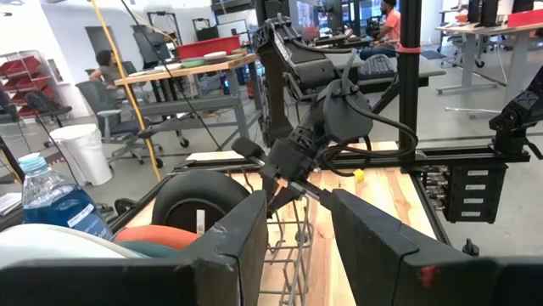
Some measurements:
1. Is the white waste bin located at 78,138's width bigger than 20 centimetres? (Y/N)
Y
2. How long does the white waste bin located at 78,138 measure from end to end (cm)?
I make the white waste bin located at 78,138 about 60 centimetres.
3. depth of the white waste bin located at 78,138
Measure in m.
Around 2.39 metres.
